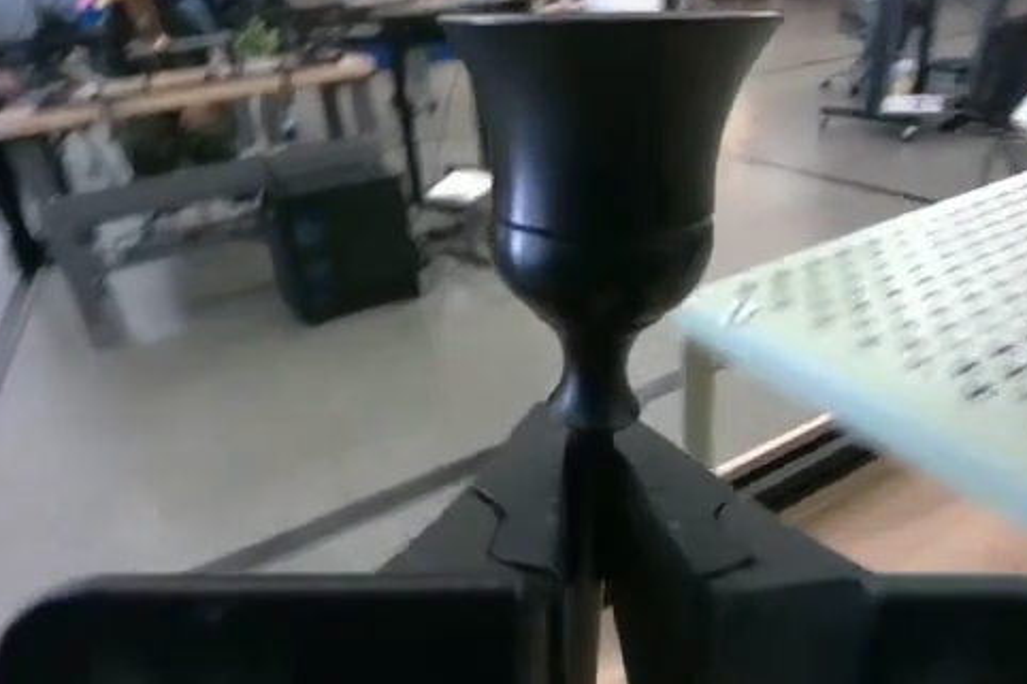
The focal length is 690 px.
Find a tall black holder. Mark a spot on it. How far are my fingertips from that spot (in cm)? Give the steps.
Where the fingertips would meet: pixel (581, 434), depth ~ 11.0 cm
Tall black holder: pixel (599, 177), depth ~ 7.9 cm
Forward = object depth - fingertip depth = 7.9 - 11.0 = -3.1 cm
Right of the fingertips ~ -0.1 cm
Down from the fingertips ~ -3.5 cm
Distance = sqrt(forward**2 + right**2 + down**2) = sqrt((-3.1)**2 + (-0.1)**2 + (-3.5)**2) = 4.7 cm
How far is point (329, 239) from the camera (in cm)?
240.6
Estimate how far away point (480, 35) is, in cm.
7.8
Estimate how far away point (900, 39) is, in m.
3.786
